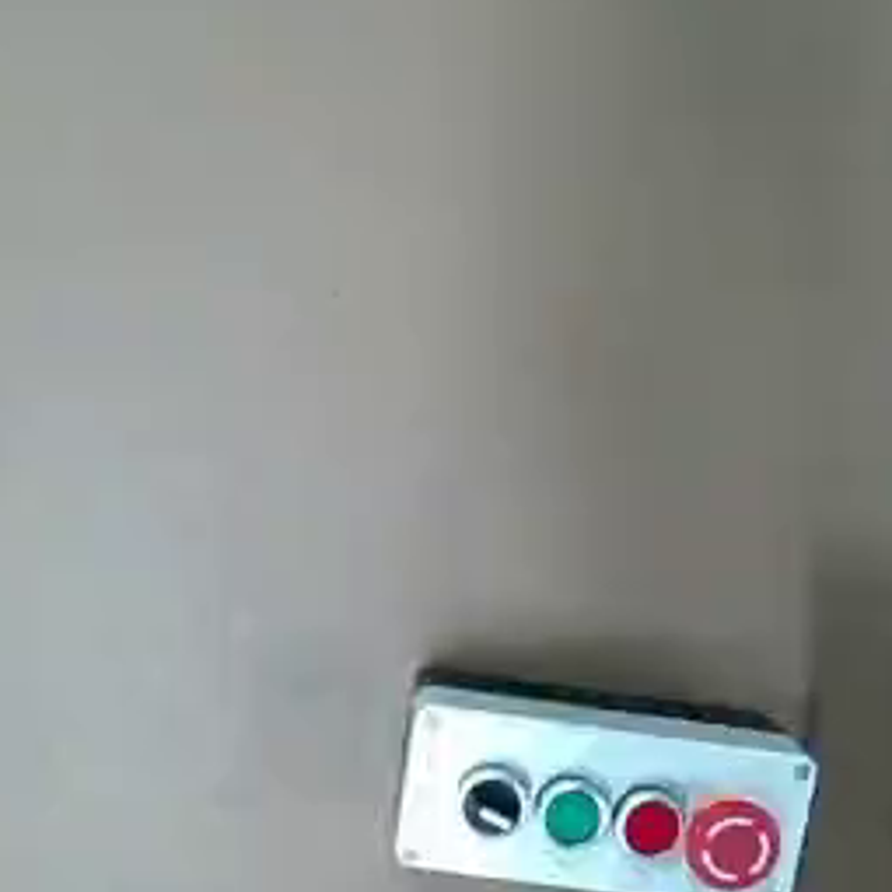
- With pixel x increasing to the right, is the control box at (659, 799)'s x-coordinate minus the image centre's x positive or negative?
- Positive
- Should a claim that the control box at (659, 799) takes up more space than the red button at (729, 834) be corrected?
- No
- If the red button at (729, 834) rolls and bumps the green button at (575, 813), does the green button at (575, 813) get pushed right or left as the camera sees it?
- Left
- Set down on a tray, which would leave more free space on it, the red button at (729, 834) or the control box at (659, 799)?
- The red button
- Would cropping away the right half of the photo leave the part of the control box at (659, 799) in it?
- No
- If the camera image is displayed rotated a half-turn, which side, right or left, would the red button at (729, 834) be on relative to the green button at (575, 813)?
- Left
